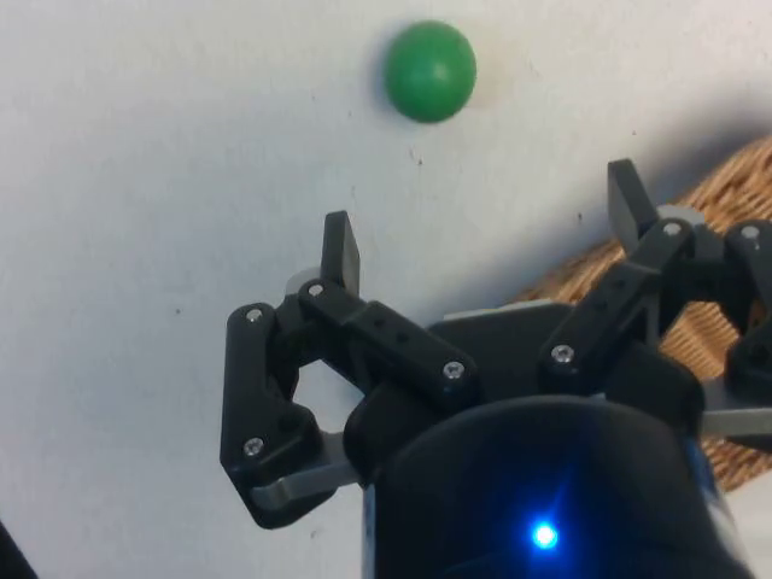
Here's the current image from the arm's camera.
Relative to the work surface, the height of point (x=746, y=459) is 5.1 cm.
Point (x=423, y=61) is 4.0 cm above the work surface.
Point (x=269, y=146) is 0.0 cm above the work surface.
